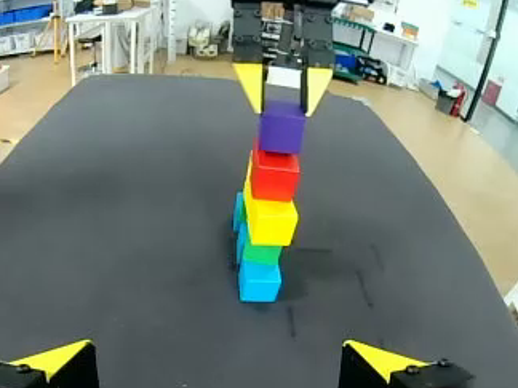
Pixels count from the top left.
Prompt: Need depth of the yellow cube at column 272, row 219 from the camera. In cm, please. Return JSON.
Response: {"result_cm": 24.7}

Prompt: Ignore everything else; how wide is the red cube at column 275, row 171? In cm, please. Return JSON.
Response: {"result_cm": 3.5}

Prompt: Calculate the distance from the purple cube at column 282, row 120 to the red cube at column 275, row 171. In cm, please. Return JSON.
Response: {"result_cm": 3.7}

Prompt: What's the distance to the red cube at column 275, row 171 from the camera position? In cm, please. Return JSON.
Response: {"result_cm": 23.9}

